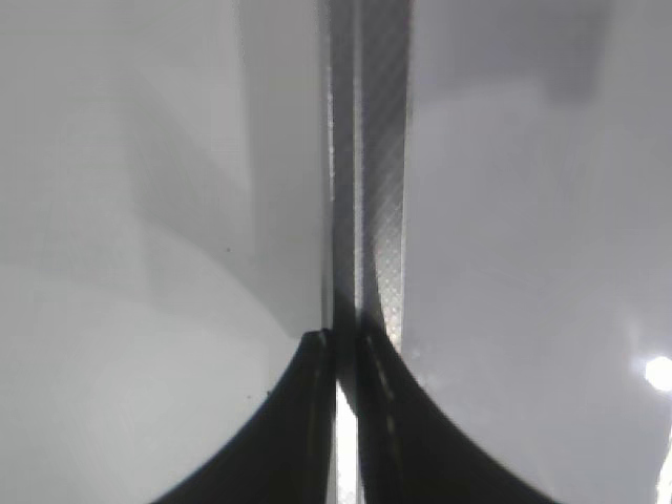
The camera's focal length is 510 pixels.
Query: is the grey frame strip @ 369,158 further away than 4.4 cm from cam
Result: yes
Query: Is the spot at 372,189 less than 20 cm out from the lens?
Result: yes
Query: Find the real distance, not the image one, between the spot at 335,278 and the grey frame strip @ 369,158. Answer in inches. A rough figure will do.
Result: about 1 in
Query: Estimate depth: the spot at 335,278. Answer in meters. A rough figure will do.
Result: about 0.11 m
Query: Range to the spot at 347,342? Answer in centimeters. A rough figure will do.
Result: about 12 cm
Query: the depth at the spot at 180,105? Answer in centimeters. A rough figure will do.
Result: about 10 cm
